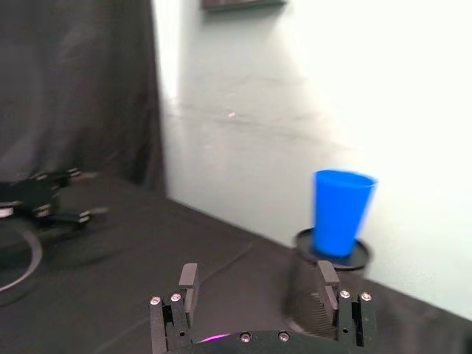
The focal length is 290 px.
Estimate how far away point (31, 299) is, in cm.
34.1
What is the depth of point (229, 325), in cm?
33.0
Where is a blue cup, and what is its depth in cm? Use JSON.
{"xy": [343, 192], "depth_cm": 27.9}
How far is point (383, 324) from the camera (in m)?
0.345
